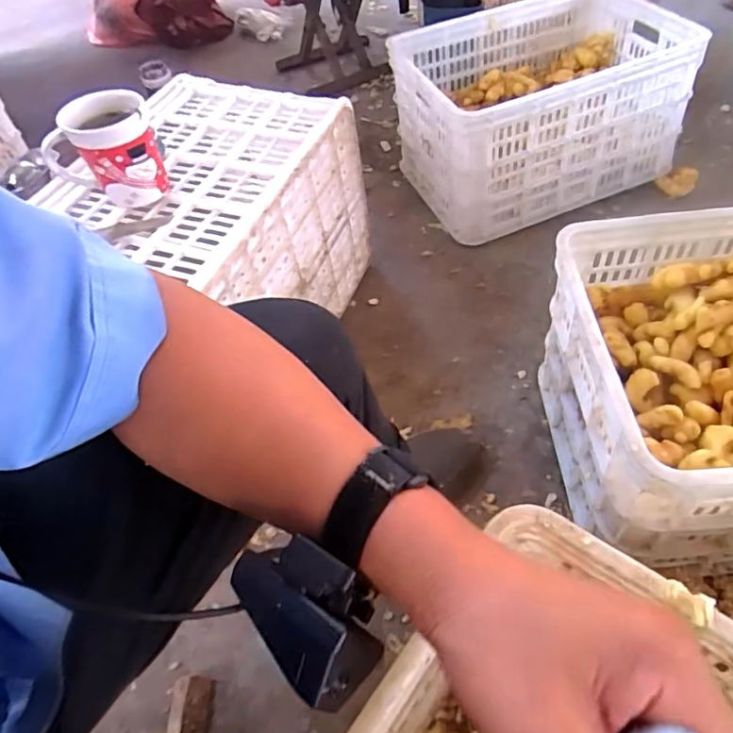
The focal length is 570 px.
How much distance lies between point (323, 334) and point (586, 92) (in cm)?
77.6

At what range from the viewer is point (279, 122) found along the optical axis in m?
0.806

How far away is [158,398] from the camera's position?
0.931 feet

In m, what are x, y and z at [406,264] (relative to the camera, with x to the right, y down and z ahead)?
(0.082, -0.205, 1.082)

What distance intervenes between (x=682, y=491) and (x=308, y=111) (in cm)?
69.7

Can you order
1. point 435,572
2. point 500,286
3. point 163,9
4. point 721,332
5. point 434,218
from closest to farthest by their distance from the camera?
point 435,572 → point 721,332 → point 500,286 → point 434,218 → point 163,9

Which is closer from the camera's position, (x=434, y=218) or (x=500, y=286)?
(x=500, y=286)

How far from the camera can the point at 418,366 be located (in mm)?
935

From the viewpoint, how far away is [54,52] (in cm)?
188.8

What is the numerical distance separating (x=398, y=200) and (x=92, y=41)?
1360 millimetres

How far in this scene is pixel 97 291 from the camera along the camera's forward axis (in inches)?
10.99

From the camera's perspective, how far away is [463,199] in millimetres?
1050

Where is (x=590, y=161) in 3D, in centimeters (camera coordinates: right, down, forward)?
(44.3, -40.7, 104.0)

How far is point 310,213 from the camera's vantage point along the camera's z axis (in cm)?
80.3

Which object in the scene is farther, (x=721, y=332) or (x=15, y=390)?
(x=721, y=332)

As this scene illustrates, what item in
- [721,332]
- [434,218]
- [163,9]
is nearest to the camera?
[721,332]

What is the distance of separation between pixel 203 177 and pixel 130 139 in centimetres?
11.9

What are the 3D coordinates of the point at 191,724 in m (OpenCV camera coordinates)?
(-0.184, 0.383, 0.679)

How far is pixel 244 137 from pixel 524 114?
0.455 meters

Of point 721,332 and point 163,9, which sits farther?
point 163,9

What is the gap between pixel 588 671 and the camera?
0.192 metres

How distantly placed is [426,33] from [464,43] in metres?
0.101

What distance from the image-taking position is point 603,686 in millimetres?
191
